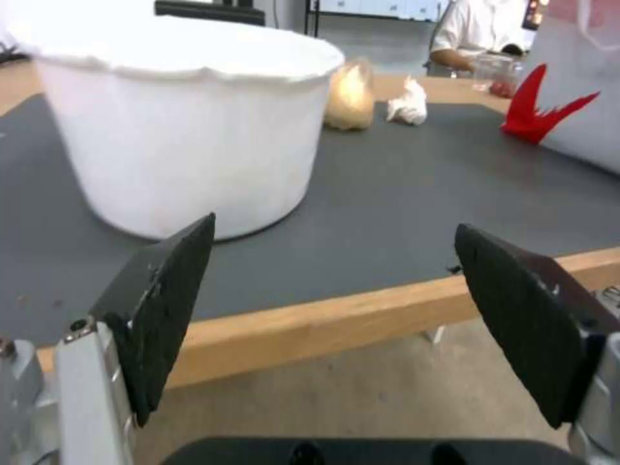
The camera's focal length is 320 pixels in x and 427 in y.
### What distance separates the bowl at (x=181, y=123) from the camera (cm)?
About 16.5 cm from the camera.

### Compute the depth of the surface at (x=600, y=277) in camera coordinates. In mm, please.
Depth: 256 mm.

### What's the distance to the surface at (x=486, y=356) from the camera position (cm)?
Roughly 122.9 cm from the viewpoint.

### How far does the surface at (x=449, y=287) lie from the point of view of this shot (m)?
About 0.211 m.

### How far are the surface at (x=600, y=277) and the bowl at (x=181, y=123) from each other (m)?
I'd say 0.328 m.

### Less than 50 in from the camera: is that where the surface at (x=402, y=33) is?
no

